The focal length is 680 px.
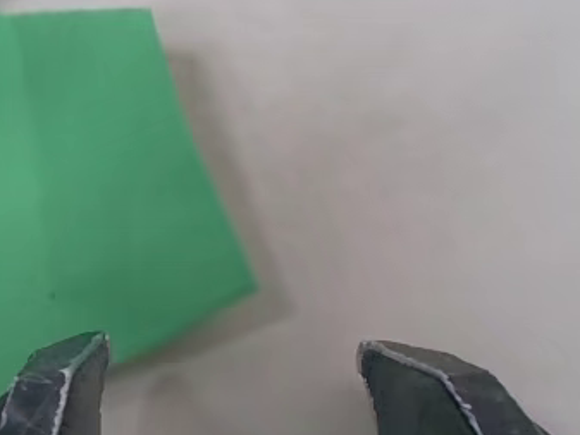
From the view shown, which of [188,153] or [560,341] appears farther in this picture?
[188,153]

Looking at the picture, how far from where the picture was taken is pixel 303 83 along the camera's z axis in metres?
0.150

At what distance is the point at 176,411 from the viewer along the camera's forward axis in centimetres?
10.8

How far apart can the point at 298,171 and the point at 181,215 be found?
24 mm

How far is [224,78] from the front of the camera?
15.3cm

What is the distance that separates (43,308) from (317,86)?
2.87 inches

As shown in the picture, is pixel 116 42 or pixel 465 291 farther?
pixel 116 42

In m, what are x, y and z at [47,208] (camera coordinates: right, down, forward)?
(-0.051, -0.002, 0.139)

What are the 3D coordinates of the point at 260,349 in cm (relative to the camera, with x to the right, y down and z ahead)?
(-0.5, 2.2, 11.4)

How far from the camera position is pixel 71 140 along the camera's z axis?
0.150 metres

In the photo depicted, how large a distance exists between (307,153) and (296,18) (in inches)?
1.65

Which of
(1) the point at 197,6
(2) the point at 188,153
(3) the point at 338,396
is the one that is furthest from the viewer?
(1) the point at 197,6

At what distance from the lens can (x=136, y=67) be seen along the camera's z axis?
160 mm

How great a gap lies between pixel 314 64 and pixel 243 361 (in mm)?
71

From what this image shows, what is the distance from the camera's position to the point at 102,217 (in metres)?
0.135

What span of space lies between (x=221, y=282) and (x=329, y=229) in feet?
0.072

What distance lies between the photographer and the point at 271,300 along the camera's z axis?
0.119 m

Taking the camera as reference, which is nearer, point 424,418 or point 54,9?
point 424,418

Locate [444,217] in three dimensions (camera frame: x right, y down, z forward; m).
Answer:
(0.027, 0.000, 0.125)

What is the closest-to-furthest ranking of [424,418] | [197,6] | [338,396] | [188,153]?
[424,418]
[338,396]
[188,153]
[197,6]

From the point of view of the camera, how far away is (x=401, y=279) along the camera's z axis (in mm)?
118

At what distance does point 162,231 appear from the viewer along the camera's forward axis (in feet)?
0.430

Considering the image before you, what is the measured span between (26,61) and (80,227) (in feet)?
0.199
